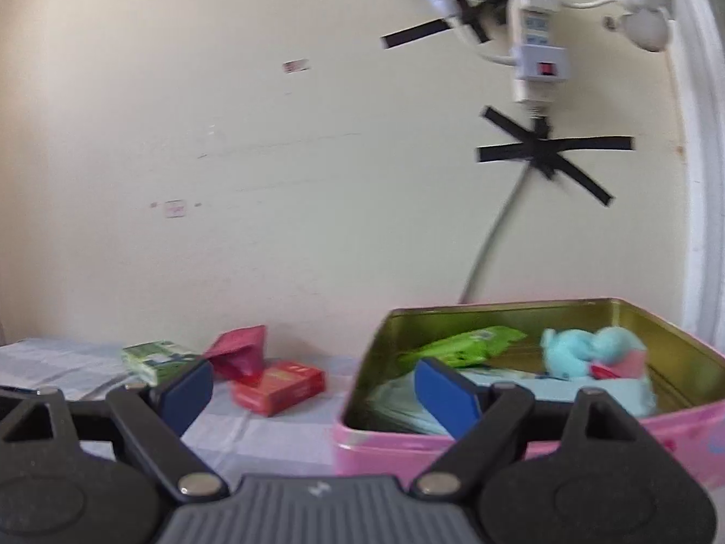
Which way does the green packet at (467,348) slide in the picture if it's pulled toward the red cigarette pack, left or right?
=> left
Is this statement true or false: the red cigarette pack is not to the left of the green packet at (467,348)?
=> false
